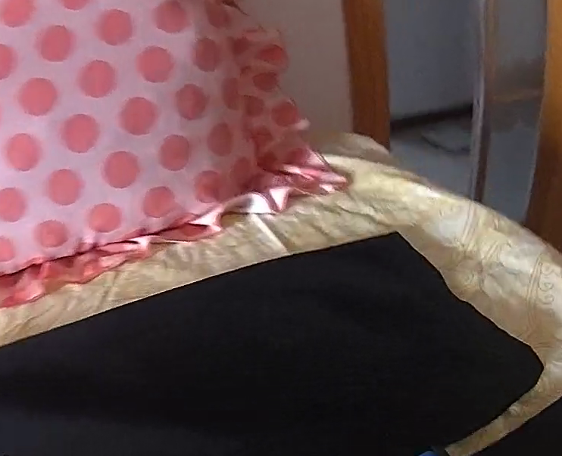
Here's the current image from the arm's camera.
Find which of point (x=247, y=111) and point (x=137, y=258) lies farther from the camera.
point (x=247, y=111)
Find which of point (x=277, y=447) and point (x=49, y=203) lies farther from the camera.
point (x=49, y=203)
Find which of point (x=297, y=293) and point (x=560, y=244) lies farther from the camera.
point (x=560, y=244)
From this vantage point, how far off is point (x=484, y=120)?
123.5cm
